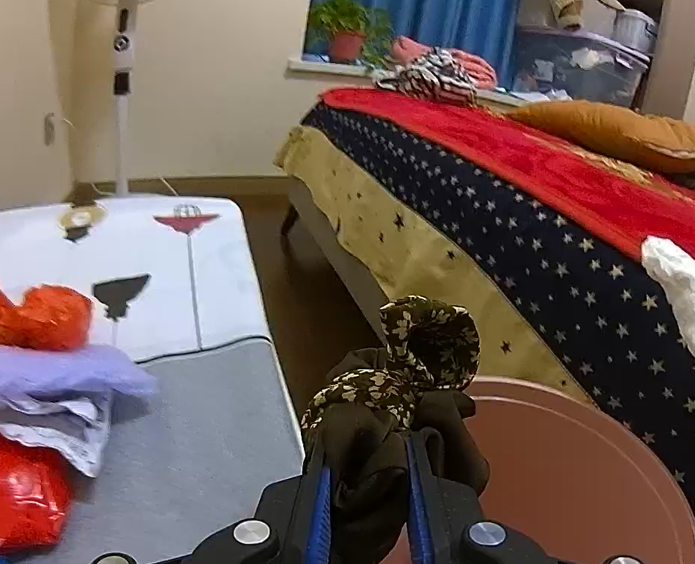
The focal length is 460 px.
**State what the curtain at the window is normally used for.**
It is used to block light and give privacy.

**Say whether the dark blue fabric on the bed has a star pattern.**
yes, it does

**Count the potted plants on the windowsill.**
one

**Let me know the depth of the pink basin at (587,493). (in cm) Digits only.**
30.7

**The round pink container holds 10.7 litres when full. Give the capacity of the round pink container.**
10.7 litres

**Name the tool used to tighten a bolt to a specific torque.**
a torque wrench

